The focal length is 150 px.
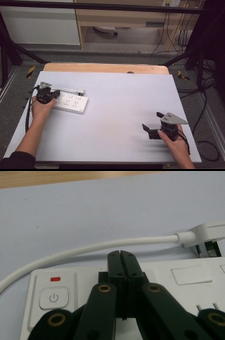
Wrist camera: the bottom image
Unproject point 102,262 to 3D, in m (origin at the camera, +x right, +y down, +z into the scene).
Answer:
(-0.010, 0.007, 0.150)

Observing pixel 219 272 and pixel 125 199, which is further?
pixel 125 199

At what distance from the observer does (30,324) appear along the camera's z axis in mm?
88

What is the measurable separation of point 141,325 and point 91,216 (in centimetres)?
14.6

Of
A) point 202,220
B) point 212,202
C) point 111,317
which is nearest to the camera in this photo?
point 111,317

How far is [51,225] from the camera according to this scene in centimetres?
17.1

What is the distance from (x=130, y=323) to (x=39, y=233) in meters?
0.134

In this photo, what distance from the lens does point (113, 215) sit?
0.193 metres

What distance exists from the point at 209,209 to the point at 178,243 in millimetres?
115

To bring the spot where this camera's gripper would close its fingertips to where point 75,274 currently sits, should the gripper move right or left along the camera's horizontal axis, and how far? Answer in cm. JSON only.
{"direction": "left", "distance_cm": 3.0}

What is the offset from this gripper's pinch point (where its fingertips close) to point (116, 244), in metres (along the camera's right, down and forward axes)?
(0.000, -0.018, 0.028)

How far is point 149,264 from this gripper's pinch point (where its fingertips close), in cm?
2.8

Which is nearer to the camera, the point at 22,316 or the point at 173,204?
the point at 22,316

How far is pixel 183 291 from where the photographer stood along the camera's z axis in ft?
0.371

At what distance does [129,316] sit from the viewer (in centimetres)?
7.9

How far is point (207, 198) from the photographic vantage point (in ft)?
0.790

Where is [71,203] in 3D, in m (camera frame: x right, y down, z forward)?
(-0.054, -0.068, 0.197)

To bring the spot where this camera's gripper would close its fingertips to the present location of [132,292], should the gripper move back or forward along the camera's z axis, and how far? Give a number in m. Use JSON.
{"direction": "back", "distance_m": 0.037}

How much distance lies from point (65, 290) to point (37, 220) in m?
0.112

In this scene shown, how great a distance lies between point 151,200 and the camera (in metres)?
0.221

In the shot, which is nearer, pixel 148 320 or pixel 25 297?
pixel 148 320

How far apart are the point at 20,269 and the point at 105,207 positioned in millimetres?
125

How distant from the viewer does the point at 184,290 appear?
0.372 ft

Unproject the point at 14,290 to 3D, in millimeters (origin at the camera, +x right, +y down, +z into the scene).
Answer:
(-82, 30, 122)

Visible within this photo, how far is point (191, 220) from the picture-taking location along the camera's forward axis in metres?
0.205

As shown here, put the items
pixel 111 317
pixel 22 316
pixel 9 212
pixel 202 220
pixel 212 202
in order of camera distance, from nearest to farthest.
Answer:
pixel 111 317
pixel 22 316
pixel 9 212
pixel 202 220
pixel 212 202
